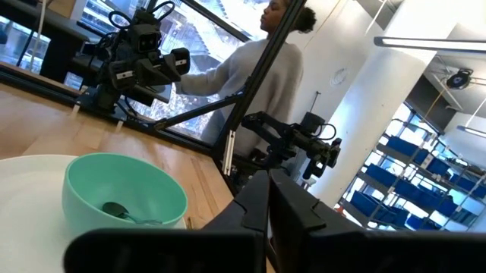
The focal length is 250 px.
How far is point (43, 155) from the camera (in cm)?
35.2
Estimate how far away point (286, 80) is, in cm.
92.7
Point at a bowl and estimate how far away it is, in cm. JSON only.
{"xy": [107, 177], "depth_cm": 33.9}
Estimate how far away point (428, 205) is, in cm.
369.7
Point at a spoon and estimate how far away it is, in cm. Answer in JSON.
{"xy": [114, 208], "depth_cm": 32.7}
